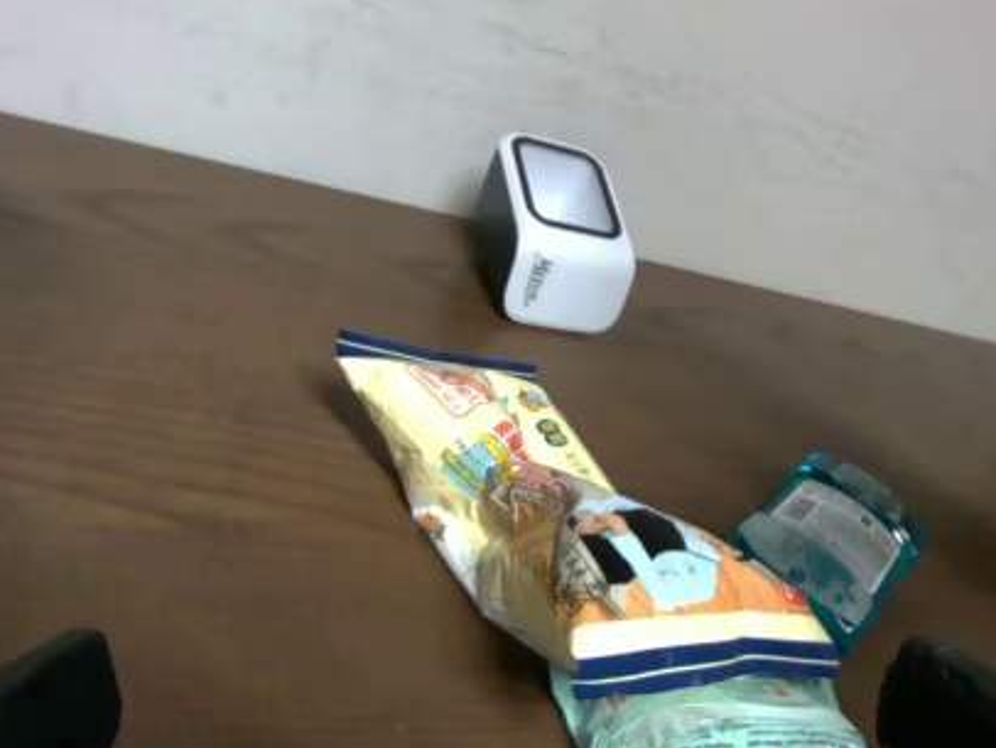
1. Fingertips: closer than 26 cm to the white barcode scanner? True or false?
False.
2. Checking alignment with the small teal packet at column 840, row 540: does the arm go left or right?
Relative to my fingers, the small teal packet at column 840, row 540 is on my right.
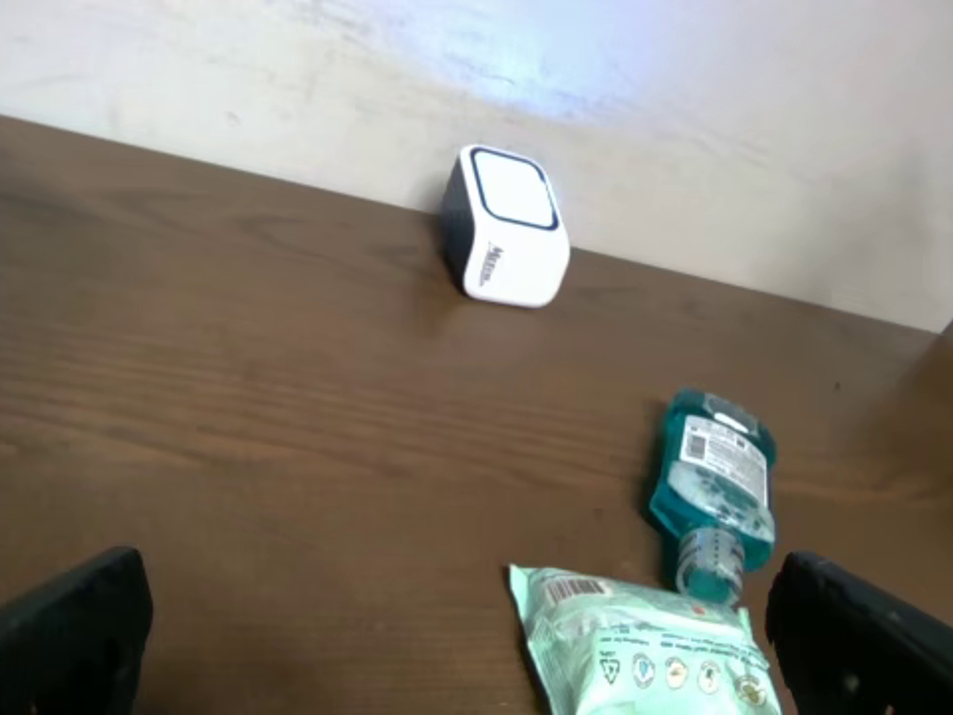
3. Fingertips: closer than 50 cm to the white barcode scanner? True or false?
True.
4. Checking alignment with the small teal packet at column 638, row 648: does the arm go left or right?
Relative to my fingers, the small teal packet at column 638, row 648 is on my right.
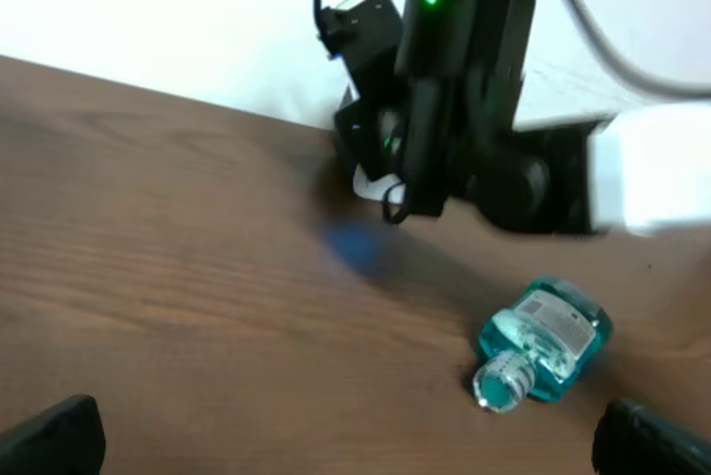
5. Fingertips: closer than 20 cm to the bottle at column 543, row 336? True or false?
False.
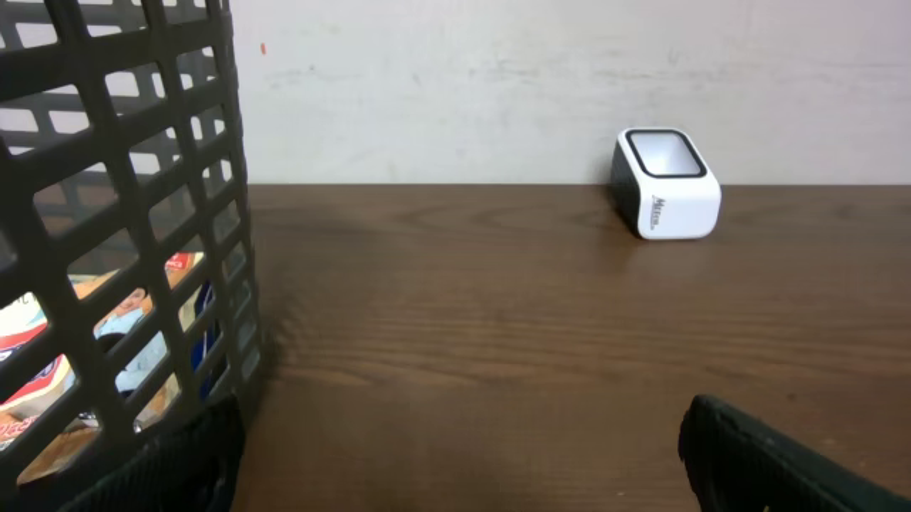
6. Fingertips: closer than 90 cm to the white barcode scanner? True or false?
True.
